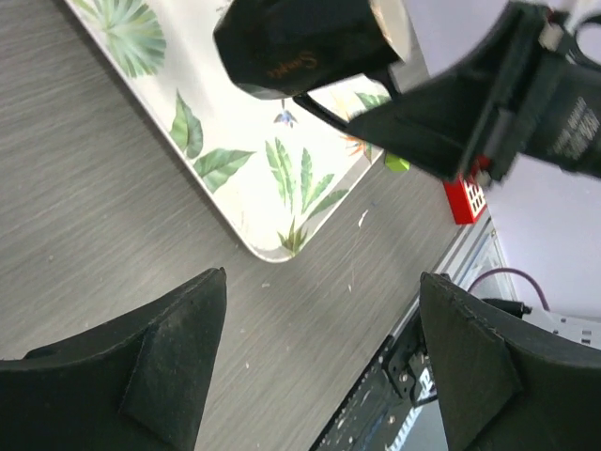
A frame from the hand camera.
Query: distance camera the point at column 213, row 333
Roughly is fine. Don't use digits.
Result: fourteen centimetres
Query: distance camera the point at column 192, row 145
Roughly is fine. Don't use digits.
Result: thirty-five centimetres
Query: distance camera the point at column 288, row 54
Roughly is fine. Don't use digits.
Result: twenty-two centimetres
